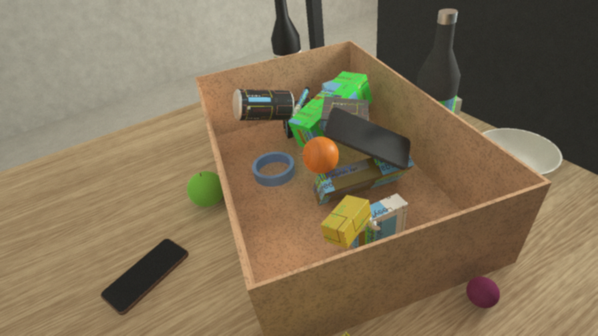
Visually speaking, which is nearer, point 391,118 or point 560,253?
point 560,253

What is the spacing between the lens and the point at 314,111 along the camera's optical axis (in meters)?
0.73

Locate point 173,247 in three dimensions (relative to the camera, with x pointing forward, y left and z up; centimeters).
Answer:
(65.0, 23.0, -14.6)

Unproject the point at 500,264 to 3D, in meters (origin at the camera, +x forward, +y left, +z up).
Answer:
(0.545, -0.308, -0.148)

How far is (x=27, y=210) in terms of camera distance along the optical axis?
792mm

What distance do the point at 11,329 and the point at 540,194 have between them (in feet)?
2.66

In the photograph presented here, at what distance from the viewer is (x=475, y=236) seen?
47.0cm

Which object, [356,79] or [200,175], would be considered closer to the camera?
[200,175]

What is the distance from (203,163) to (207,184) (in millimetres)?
175

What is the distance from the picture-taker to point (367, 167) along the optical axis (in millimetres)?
634

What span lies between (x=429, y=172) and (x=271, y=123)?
1.424ft

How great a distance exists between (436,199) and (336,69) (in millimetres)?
442

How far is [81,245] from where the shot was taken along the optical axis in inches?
27.19

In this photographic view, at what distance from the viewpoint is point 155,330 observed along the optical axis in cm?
53.9

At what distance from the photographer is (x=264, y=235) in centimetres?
65.5

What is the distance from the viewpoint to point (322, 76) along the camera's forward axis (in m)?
0.93

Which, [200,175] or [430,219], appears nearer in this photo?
[430,219]
